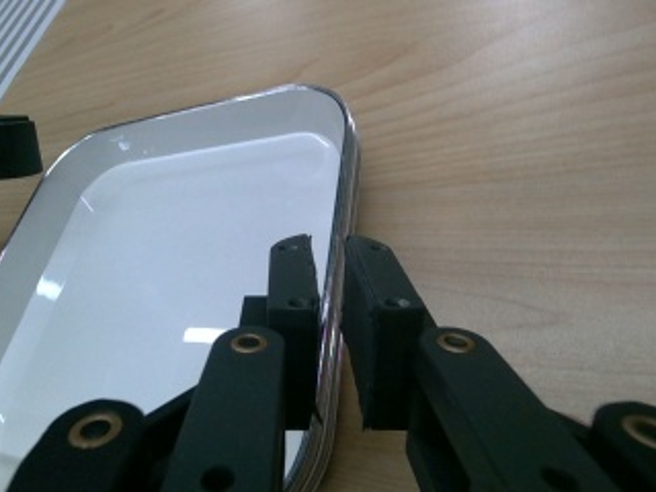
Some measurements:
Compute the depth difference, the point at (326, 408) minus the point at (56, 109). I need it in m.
Roughly -0.190 m
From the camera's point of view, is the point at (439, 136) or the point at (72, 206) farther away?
The point at (72, 206)
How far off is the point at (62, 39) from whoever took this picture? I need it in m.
Roughly 0.350 m
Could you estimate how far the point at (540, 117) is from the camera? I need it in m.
Roughly 0.166 m
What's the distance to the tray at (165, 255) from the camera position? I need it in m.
Roughly 0.186 m
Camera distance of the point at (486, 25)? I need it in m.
Roughly 0.197 m
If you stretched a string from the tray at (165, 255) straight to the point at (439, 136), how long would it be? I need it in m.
Roughly 0.122 m
